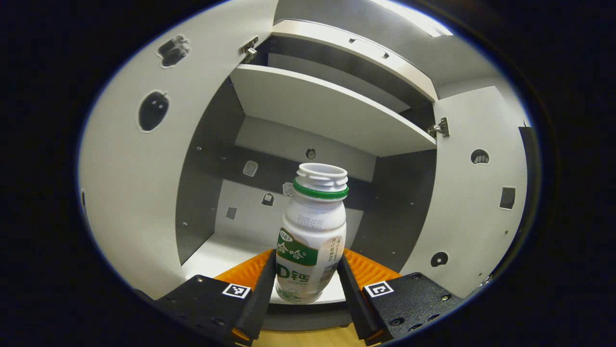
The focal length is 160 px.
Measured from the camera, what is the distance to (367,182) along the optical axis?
487 mm

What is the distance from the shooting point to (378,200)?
45.8 cm

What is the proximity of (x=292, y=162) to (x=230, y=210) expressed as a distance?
243 mm

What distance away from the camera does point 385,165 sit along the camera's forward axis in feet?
1.54

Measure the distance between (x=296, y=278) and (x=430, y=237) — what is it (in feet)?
0.99

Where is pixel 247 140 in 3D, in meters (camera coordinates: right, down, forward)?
(-0.171, -0.114, 0.408)

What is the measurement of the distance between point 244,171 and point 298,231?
358 mm

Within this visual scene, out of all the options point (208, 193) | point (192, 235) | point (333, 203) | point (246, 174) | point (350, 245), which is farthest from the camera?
point (350, 245)

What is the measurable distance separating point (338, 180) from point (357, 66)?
15.39 inches

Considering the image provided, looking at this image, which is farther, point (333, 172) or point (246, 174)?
point (246, 174)

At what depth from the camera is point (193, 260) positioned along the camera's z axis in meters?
0.22

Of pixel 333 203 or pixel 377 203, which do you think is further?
pixel 377 203

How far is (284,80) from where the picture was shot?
8.58 inches

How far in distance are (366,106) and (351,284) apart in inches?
11.46

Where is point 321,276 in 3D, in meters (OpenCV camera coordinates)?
(0.013, 0.100, 0.107)

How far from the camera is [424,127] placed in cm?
31.0

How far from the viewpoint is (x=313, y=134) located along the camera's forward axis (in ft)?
1.45

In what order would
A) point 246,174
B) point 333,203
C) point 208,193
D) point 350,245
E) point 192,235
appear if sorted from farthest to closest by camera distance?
point 350,245, point 246,174, point 208,193, point 192,235, point 333,203

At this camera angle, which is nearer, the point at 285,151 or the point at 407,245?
the point at 407,245

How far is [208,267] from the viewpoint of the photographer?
22.5cm

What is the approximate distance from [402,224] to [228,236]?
0.50 meters

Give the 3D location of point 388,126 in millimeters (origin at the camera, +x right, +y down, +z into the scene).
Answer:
(176, -123, 283)

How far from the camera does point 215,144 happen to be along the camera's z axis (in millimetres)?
282
